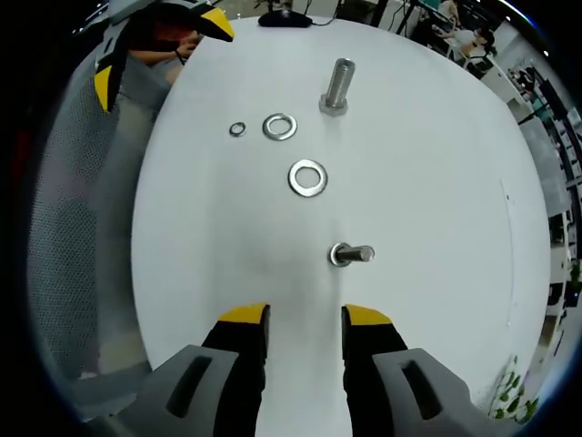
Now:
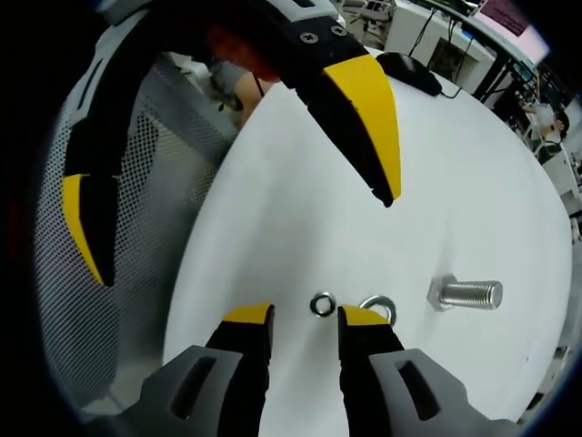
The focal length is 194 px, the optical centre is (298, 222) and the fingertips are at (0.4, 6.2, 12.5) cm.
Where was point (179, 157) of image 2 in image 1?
[131, 113]
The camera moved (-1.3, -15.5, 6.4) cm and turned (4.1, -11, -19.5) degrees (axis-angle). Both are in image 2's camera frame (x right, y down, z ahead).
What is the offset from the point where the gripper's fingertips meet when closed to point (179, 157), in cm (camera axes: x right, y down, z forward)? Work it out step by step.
Match in image 1: (131, 113)
Lens distortion: too large to triangulate
Estimated depth ≈ 15.0 cm
Right of the camera ≈ -11.2 cm
Down from the camera ≈ -6.2 cm
From the fingertips = (right, down, depth) − fingertips = (-11.2, -6.2, 15.0) − (0.4, 6.2, 12.5) = (-11.6, -12.4, 2.5) cm
Would closing now pinch that exact spot? no
